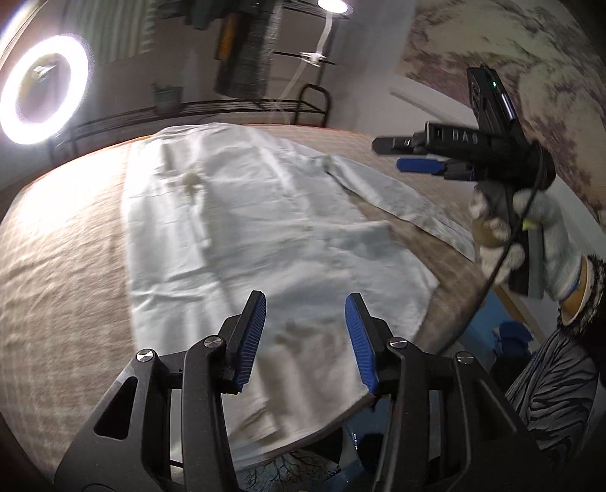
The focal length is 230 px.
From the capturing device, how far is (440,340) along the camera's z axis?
0.212m

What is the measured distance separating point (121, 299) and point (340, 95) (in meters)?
1.731

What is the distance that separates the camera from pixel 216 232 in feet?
0.856

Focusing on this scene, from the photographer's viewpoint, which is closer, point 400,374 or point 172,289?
point 400,374

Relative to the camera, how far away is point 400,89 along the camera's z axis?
1.022 metres

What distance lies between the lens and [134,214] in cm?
25.0

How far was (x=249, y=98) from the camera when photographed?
0.796m

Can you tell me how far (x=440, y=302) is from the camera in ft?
0.802

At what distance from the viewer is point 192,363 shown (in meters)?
0.064

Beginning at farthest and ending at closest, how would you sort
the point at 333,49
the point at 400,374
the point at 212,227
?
1. the point at 333,49
2. the point at 212,227
3. the point at 400,374

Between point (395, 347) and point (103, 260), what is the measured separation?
289mm

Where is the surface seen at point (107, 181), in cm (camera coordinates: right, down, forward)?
(-33.5, -10.3, 28.4)

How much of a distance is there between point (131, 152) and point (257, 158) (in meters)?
0.277

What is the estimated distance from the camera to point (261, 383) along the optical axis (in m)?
0.162

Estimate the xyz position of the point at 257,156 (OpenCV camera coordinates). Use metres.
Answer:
(-0.085, -0.158, 0.407)

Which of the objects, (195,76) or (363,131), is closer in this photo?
(195,76)

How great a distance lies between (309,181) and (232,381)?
34.4 cm

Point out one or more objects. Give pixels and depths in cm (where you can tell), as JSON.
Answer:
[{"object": "beige checked bed cover", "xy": [61, 265]}, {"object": "white long-sleeved shirt", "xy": [242, 227], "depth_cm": 27.1}, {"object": "bright ring light", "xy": [44, 89]}]
